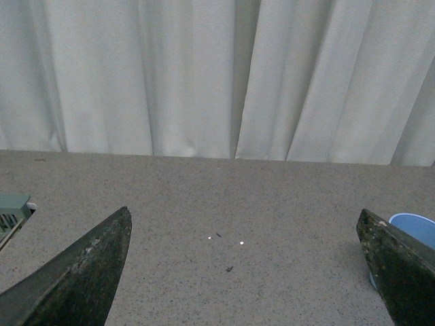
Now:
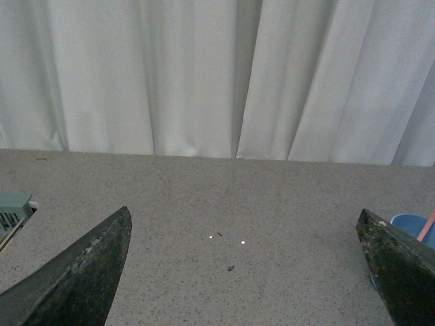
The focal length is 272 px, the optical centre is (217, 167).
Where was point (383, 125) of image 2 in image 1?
[381, 125]
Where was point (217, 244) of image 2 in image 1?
[216, 244]
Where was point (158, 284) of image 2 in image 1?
[157, 285]
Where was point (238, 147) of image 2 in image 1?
[237, 148]
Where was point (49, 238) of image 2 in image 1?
[47, 239]
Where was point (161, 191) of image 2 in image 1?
[160, 191]
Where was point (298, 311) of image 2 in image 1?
[297, 312]
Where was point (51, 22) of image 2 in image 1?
[50, 22]
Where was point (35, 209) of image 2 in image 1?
[34, 210]
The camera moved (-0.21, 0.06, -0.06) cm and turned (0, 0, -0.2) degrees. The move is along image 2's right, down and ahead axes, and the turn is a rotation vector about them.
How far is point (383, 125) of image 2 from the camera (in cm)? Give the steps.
Match in image 1: (381, 125)
Lens distortion: small
Without the rotation = (381, 125) rotated by (0, 0, 0.2) degrees = (381, 126)
Parallax in x = 381 - 383 = -2 px, too small to triangulate
Estimated depth ≈ 61.4 cm
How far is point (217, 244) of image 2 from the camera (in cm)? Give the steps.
Match in image 1: (216, 244)
Lens distortion: small
Without the rotation = (216, 244) rotated by (0, 0, 0.2) degrees = (216, 244)
Parallax in x = 216 - 217 = -1 px, too small to triangulate
Estimated depth ≈ 44.0 cm
